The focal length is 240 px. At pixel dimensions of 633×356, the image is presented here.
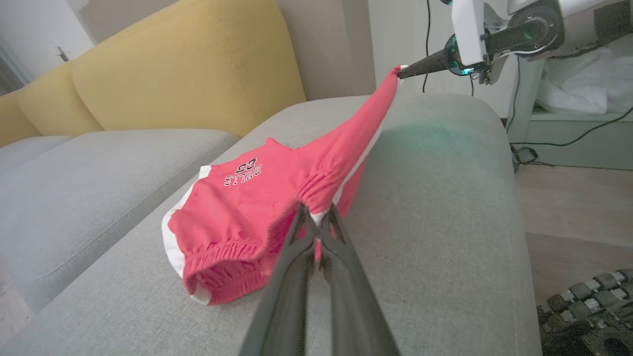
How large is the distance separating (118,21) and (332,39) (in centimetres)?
113.0

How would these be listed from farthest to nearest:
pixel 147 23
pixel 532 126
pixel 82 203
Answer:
pixel 532 126
pixel 147 23
pixel 82 203

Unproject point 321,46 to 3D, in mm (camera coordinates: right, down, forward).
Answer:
(16, -476, 797)

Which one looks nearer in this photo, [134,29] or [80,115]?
[134,29]

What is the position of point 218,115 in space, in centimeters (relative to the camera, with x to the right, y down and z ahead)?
(-30.3, -22.8, 74.5)

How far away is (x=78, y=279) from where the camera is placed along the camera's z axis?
11.46 inches

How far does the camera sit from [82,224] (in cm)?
45.4

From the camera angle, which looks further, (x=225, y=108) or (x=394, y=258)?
(x=225, y=108)

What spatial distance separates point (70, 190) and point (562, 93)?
1489 millimetres

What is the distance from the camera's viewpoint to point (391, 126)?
15.66 inches

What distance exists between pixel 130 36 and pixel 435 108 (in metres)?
0.946

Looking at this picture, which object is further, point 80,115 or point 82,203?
point 80,115

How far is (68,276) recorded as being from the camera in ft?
1.329

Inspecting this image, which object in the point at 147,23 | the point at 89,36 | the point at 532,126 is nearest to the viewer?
the point at 147,23

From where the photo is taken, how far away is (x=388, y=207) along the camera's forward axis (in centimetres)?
26.4

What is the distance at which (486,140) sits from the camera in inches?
13.55

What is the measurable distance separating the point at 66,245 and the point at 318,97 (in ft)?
2.685

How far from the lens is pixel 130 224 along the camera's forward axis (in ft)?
1.582

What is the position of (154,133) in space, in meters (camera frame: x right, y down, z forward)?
(-0.546, -0.187, 0.802)

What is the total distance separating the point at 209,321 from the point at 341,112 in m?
0.417

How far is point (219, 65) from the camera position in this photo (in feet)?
2.080

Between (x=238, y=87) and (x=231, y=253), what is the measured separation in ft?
2.009

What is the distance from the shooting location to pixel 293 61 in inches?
31.66
